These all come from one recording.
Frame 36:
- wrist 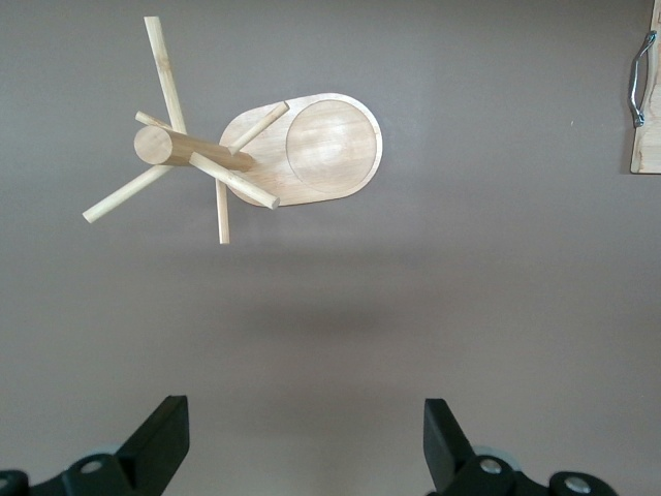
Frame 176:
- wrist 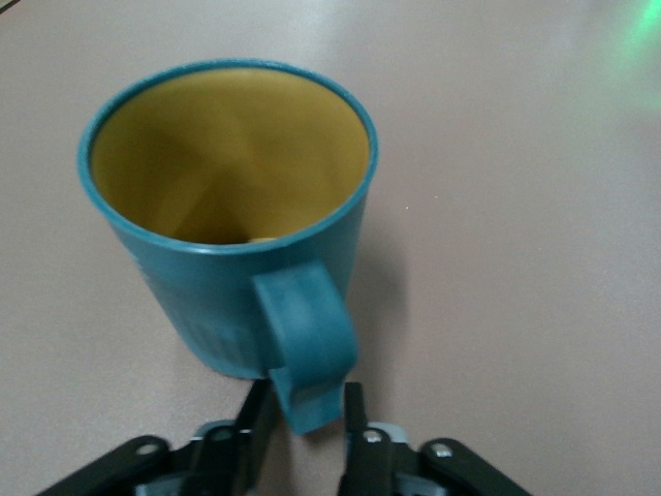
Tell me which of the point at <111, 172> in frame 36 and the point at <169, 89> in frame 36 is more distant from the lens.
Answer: The point at <111, 172> in frame 36 is deeper.
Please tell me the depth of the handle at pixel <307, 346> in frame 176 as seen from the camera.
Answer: 3.8 inches.
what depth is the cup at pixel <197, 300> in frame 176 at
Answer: Depth: 4.4 inches.
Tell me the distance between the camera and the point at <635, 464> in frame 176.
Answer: Estimated at 6.0 inches.
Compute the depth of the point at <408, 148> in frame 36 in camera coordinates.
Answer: Close to 21.1 inches.
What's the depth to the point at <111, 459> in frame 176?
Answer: It's about 4.1 inches away.
